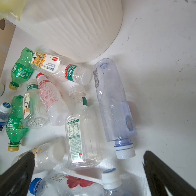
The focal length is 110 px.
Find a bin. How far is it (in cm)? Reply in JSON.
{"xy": [72, 25], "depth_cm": 20.6}
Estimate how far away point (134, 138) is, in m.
0.216
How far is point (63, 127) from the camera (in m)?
0.309
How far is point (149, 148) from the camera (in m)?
0.199
